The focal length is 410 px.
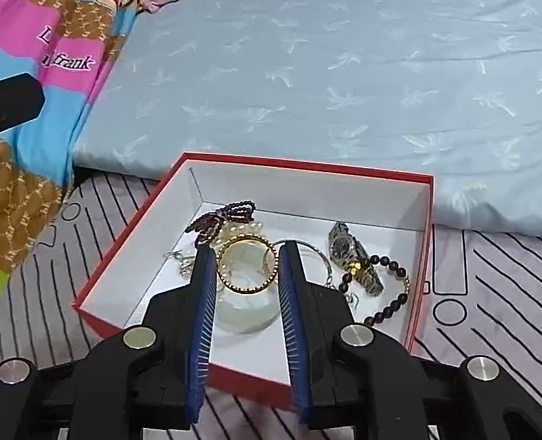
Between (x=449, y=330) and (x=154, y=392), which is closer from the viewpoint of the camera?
(x=154, y=392)

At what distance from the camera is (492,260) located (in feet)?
1.023

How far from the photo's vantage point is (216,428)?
0.869 feet

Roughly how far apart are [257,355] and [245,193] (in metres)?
0.158

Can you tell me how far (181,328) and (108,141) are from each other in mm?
432

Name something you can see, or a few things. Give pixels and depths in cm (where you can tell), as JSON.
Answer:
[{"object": "watch", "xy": [347, 247], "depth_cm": 33.5}, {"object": "dark-red bead string", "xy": [220, 219]}, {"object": "red box", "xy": [421, 262]}, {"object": "clear bangle", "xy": [243, 313]}, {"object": "dark bead bracelet", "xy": [390, 296]}, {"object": "folded light-blue quilt", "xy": [447, 82], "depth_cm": 43.6}]

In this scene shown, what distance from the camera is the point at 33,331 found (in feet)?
1.101

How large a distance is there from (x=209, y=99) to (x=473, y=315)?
380mm

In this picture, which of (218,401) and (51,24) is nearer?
(218,401)

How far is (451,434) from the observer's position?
72 millimetres

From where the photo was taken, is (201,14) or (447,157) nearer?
(447,157)

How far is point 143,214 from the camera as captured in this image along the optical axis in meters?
0.344

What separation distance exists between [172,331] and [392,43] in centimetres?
53.8

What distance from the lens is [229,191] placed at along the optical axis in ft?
1.309

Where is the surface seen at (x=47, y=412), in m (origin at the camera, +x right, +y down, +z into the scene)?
(-0.042, 0.040, 0.067)

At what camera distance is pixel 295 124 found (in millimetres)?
432

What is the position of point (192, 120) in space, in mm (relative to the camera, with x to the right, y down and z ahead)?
(-91, -114, 465)

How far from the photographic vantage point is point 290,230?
37.9cm
